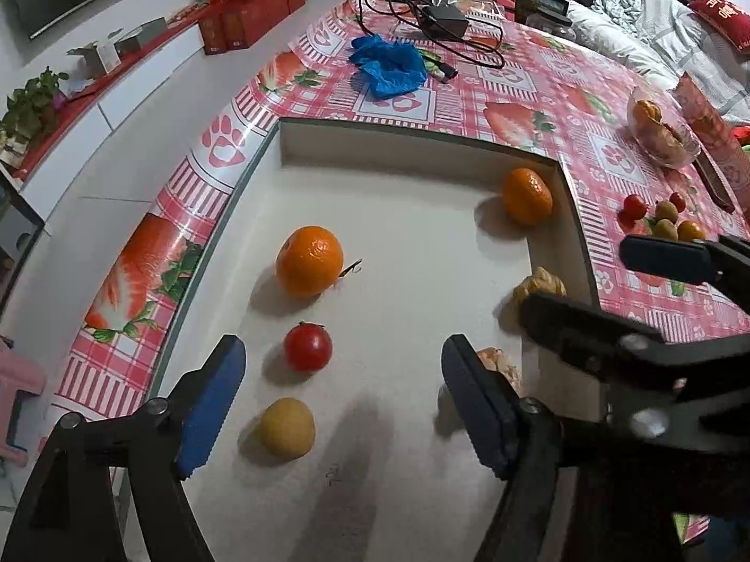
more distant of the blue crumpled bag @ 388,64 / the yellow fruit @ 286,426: the blue crumpled bag
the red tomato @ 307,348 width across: 2.3 cm
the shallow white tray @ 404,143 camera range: 21.0 cm
